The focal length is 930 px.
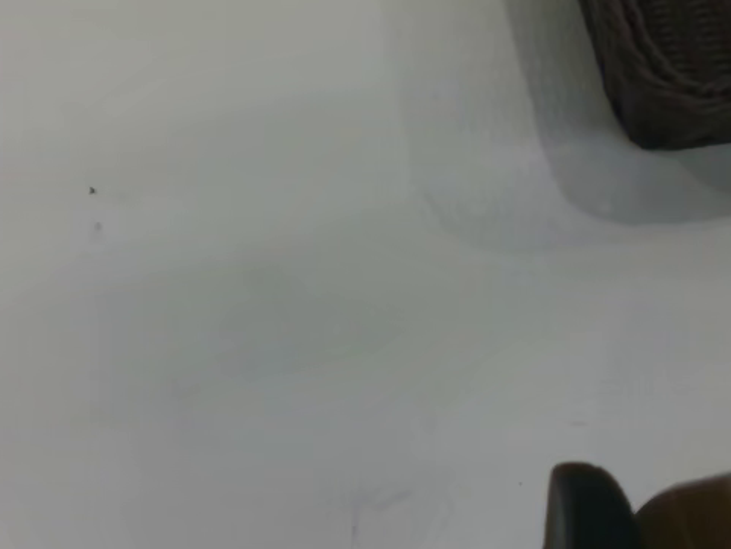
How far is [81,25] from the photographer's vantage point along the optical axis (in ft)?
1.678

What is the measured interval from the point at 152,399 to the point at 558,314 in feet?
0.641

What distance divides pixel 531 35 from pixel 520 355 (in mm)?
180

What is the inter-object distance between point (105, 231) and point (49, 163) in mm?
50

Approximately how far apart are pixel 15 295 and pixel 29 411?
59 mm

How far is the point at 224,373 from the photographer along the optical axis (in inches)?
17.15

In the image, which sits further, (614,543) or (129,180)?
(129,180)

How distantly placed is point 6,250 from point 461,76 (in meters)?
0.247

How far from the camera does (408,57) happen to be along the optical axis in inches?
19.75

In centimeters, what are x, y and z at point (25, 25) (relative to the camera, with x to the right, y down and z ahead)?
(-18.2, -13.3, 51.2)

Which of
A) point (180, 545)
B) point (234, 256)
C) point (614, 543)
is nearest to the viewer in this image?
point (614, 543)

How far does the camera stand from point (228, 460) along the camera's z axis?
0.420 metres

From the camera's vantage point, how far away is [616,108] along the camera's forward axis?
47.1 centimetres

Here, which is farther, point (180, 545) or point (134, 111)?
point (134, 111)

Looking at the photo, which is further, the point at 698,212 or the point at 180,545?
the point at 698,212

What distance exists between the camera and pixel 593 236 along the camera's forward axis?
0.460 metres

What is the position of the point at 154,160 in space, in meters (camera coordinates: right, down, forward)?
(-0.108, -0.058, 0.480)

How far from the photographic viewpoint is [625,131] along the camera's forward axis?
18.91 inches

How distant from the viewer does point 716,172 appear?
1.550ft

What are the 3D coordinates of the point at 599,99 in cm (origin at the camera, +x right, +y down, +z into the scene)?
(12.2, -9.1, 49.0)

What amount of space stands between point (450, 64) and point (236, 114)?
11.6 cm

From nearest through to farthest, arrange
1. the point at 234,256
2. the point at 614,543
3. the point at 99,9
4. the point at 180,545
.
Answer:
the point at 614,543 < the point at 180,545 < the point at 234,256 < the point at 99,9

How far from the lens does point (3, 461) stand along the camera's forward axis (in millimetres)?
422
